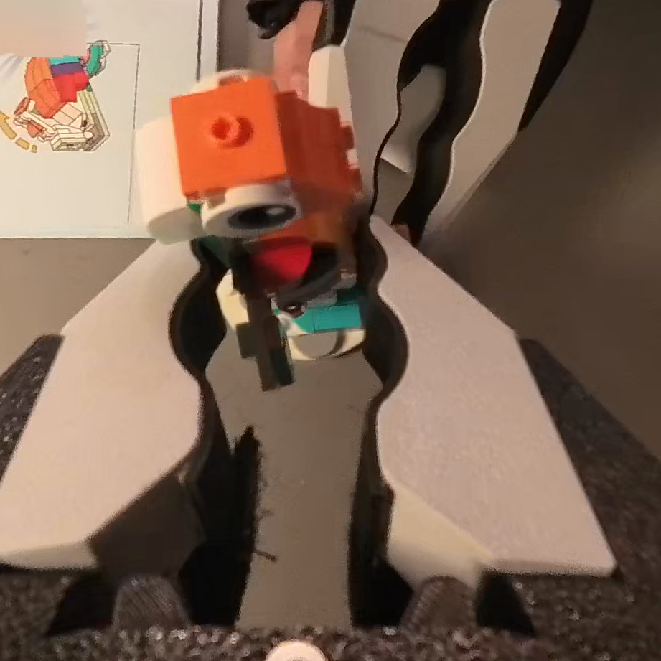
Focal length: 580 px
In camera coordinates, the spot at pixel <87, 108> has a depth of 21.2 centimeters.
The spot at pixel <466, 26> lies at roughly 17.0 centimeters from the camera.
Between the spot at pixel <543, 270> and the spot at pixel <466, 26>, the distance is 9.5 centimeters.
Comparing the spot at pixel <388, 237> and the spot at pixel <360, 448>, the more distant object is the spot at pixel <360, 448>.
